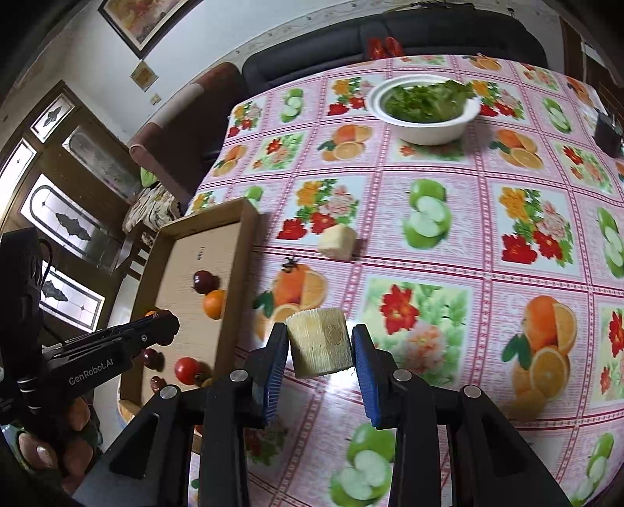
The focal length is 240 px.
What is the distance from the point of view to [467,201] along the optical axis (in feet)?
0.670

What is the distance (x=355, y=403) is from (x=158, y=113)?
155.5 cm

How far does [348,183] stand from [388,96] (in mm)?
146

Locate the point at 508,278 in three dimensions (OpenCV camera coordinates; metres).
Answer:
(0.164, 0.008, 0.160)

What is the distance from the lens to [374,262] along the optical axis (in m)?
0.222

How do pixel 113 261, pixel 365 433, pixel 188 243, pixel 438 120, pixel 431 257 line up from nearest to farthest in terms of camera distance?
pixel 365 433 → pixel 431 257 → pixel 438 120 → pixel 188 243 → pixel 113 261

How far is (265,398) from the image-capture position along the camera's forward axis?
0.071 metres

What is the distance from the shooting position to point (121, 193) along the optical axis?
2.197 metres

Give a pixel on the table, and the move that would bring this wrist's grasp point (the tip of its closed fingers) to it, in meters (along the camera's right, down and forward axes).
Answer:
(449, 242), offset (0.119, -0.061, 0.068)

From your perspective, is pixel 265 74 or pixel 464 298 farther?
pixel 265 74

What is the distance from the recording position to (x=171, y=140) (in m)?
1.010

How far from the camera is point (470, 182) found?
211 millimetres

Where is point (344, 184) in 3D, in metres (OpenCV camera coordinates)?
(0.031, -0.102, 0.278)

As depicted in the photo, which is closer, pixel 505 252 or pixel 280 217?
pixel 505 252

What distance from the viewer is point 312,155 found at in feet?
1.089

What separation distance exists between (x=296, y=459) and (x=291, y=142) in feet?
1.423

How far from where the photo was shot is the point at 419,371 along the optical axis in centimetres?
16.4

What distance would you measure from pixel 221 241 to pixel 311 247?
0.146 metres

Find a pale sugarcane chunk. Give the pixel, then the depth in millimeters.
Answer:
[318, 341], 108 millimeters
